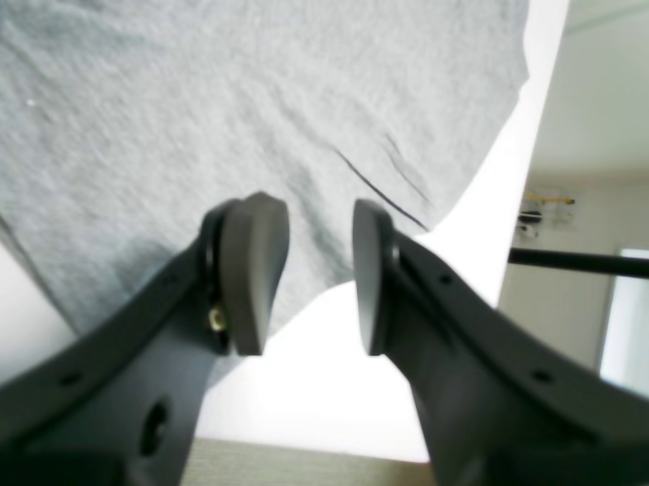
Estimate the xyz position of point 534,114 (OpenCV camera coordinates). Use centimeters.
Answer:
(18.6, -11.5, 33.6)

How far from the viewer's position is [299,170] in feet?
0.66

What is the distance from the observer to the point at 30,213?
0.14 meters

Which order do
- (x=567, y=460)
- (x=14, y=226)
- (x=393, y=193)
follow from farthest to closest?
(x=393, y=193) > (x=14, y=226) > (x=567, y=460)

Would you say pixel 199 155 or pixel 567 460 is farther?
pixel 199 155

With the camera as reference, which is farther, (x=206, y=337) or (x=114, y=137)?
(x=114, y=137)

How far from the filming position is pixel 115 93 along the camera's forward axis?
151 millimetres

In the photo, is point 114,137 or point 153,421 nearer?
point 153,421

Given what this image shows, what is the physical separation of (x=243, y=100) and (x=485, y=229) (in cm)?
21.3

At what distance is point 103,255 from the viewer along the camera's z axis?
5.87 inches

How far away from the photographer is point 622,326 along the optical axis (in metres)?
1.92

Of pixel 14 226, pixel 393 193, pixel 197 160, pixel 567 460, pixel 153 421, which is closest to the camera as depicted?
pixel 567 460

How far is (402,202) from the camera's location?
246mm

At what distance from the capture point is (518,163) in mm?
326

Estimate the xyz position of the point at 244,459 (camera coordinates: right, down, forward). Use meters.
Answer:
(-0.042, 0.111, 0.188)

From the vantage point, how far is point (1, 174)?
13.0cm

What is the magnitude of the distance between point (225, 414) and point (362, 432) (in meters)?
0.10

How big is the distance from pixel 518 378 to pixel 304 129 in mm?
174

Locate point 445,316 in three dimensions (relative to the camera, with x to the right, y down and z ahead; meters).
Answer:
(0.023, 0.014, 0.070)

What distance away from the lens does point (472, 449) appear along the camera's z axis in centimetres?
6.6

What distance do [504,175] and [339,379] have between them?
0.714ft

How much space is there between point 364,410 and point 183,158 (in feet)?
0.60
